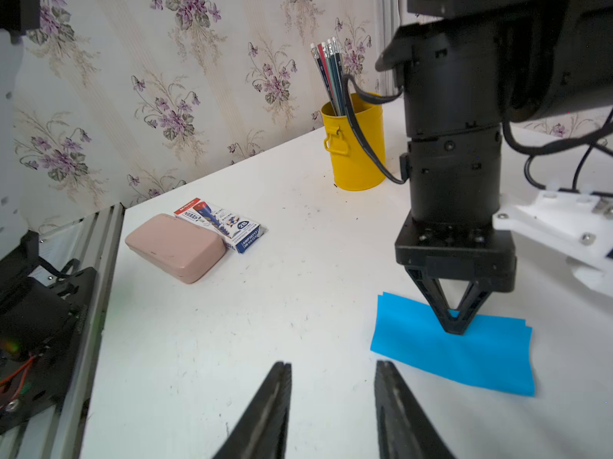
Q: Guess how far the table located at (276, 310) is from the lens. (Unit: inches) A rough figure will do. Reply in plain English.
A: Roughly 11 inches.
Q: Of the spot at pixel (97, 220) and the folded paper located at (415, 353), which lies nearer to the camera? Reply in plain English.
A: It's the folded paper located at (415, 353).
Q: Looking at this photo, what's the depth of the spot at pixel (240, 61), in inches? A rough figure will do. Reply in plain English.
A: Depth: 22 inches.
Q: Need to know how much deeper the spot at pixel (94, 389) is than the spot at pixel (528, 76). (Unit: inches) A rough figure will do. Reply in plain English.
A: Close to 6 inches.
Q: How far away does the spot at pixel (562, 18) sit from the point where this was shot, in inches? A rough figure will do. Reply in plain English.
A: Estimated at 4 inches.
Q: What depth would a depth sensor at the camera report for the spot at pixel (278, 201), in inches? A rough figure will do. Reply in plain English.
A: 18 inches from the camera.
Q: What depth would a depth sensor at the camera report for the spot at pixel (47, 142), in inches? A rough figure will do. Reply in plain English.
A: Maybe 20 inches.
Q: Estimate, in the real 3D scene, the distance from the folded paper located at (415, 353) to the table located at (276, 310). (Unit: inches) A rough figure will do. Reply in plain English.
A: ~6 inches
